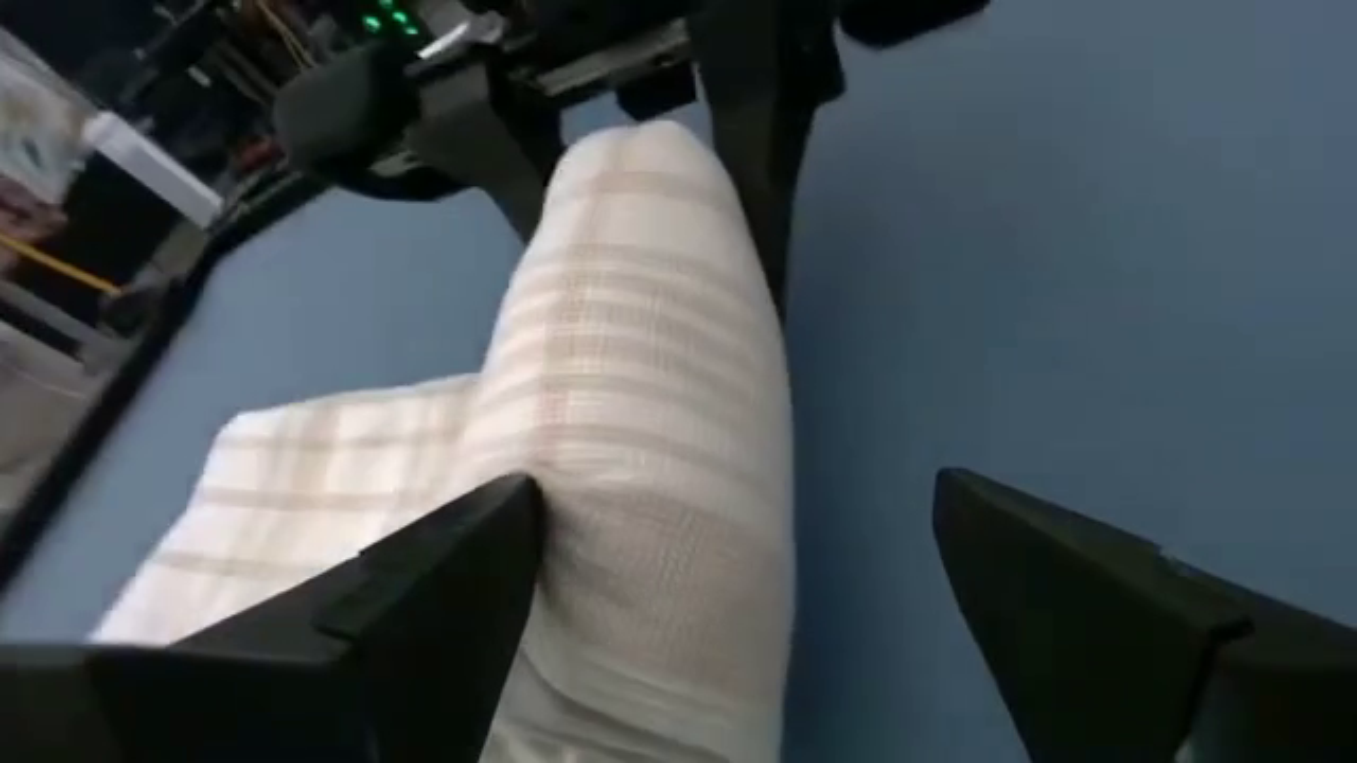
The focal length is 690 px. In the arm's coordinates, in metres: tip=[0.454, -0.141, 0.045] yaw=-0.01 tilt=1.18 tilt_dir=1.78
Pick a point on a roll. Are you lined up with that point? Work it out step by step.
Roll: at (660, 427)
Spot straight below the gripper: (750, 512)
Error right in the picture ≈ -0.009 m
Error up in the picture ≈ 0.011 m
Picture right, in the arm's axes = (cos(yaw), sin(yaw)) = (cos(-0.01), sin(-0.01)) = (1.000, -0.010)
Picture up, in the arm's axes = (-sin(yaw), cos(yaw)) = (0.010, 1.000)
Move = error right × picture right + error up × picture up = -0.009 × (1.000, -0.010) + 0.011 × (0.010, 1.000) = (-0.009, 0.011) m
Target = tip + move = (0.454, -0.141) + (-0.009, 0.011) = (0.445, -0.130) m
Length of the move = √((-0.009)² + 0.011²) = 0.014 m
Lined up (within 0.02 m)? 0.014 < 0.02, so yes
